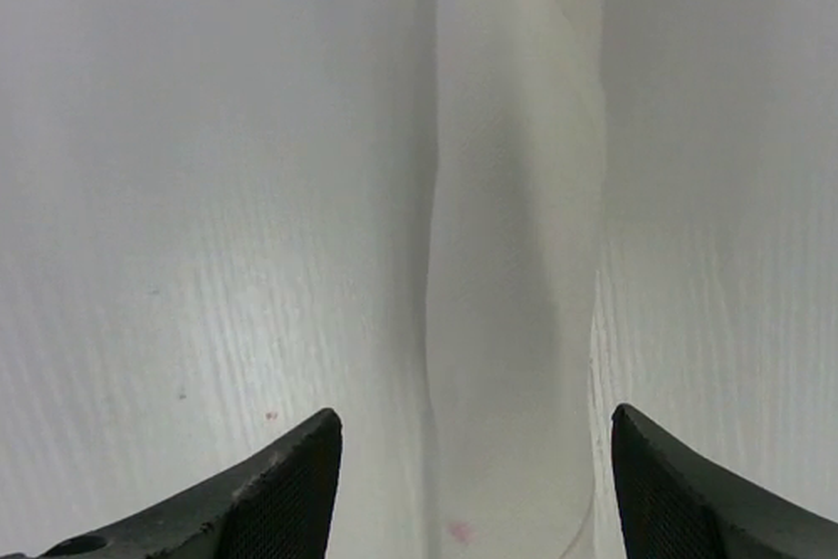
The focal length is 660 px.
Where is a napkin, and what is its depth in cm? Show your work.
Pixel: (509, 314)
Endpoints: (426, 327), (590, 332)
Span in the image = √((590 - 426)² + (332 - 327)²) = 164 px
Actual span ≈ 5.3 cm
Distance = focal length · actual span / span in the image = 660 · 5.3 / 164 = 21.3 cm
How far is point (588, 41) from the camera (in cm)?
19.1
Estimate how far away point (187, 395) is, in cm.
21.0
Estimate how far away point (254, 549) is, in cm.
9.2
